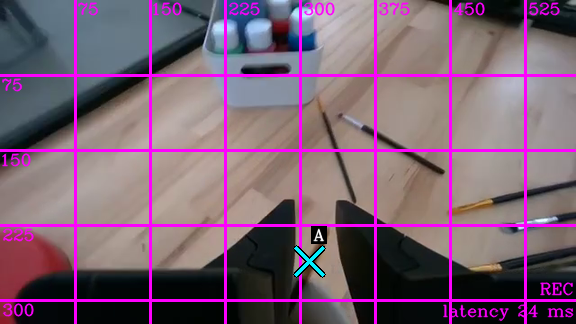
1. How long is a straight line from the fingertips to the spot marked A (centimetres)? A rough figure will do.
17 centimetres.
